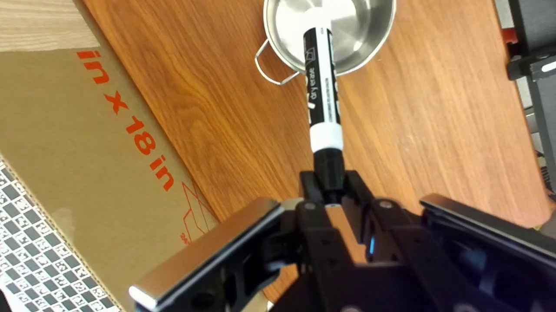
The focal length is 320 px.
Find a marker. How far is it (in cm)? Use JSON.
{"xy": [325, 128], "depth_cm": 17.3}
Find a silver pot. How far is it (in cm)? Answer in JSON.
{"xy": [362, 17], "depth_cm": 29.3}
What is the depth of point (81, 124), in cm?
26.0
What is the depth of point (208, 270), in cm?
9.2
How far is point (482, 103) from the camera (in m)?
0.315
